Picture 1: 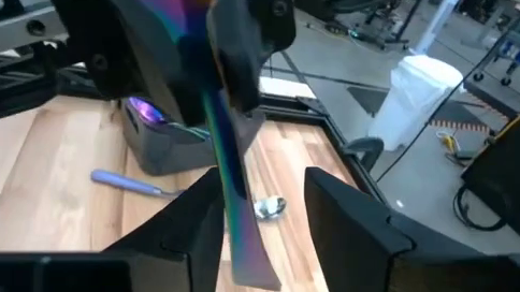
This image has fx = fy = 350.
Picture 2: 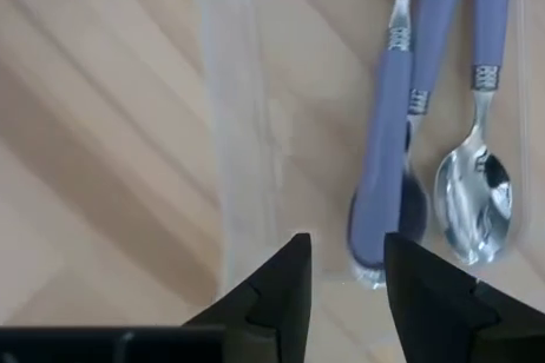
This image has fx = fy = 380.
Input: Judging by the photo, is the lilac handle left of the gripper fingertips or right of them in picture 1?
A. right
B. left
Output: B
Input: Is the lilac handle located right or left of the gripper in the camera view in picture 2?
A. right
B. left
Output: A
